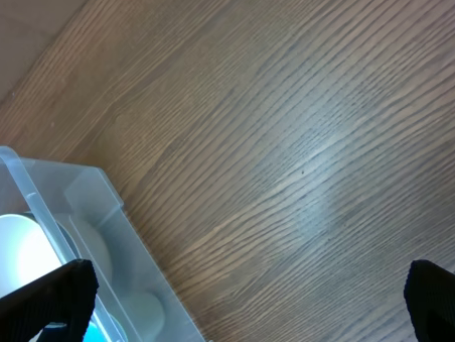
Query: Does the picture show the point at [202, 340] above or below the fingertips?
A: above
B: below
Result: B: below
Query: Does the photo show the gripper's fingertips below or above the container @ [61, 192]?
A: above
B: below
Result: B: below
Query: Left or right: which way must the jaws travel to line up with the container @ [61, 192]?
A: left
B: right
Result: A: left
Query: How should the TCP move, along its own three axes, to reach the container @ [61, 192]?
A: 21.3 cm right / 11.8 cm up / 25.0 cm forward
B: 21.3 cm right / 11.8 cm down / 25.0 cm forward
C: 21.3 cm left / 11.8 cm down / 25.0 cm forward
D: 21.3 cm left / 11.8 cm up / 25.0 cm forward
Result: C: 21.3 cm left / 11.8 cm down / 25.0 cm forward
